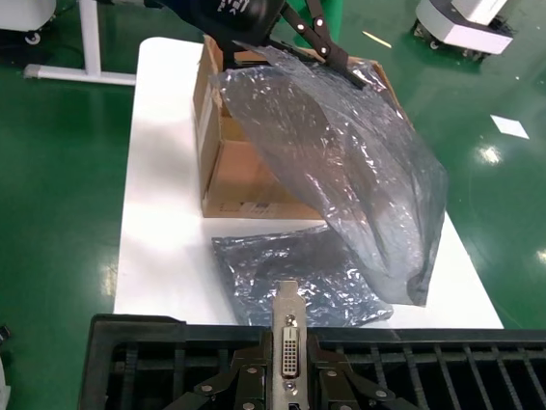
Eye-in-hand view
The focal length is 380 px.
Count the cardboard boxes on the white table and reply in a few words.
One cardboard box
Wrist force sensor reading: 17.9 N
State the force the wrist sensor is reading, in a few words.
17.9 N
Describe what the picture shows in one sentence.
A gripper holds a metal bracket with a white port over a black slotted tray, while another black gripper holds a translucent grey plastic bag near an open cardboard box on a white table above a green floor.
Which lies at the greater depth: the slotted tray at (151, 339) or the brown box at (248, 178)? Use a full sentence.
Of the slotted tray at (151, 339) and the brown box at (248, 178), the camera is farther from the brown box.
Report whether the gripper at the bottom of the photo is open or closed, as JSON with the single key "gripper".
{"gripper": "closed"}
